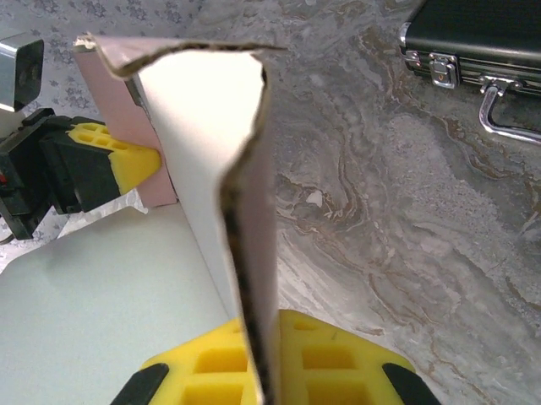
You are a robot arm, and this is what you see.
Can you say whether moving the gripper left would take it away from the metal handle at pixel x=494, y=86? yes
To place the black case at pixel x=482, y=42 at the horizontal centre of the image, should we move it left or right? left
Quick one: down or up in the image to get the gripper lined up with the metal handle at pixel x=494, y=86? up
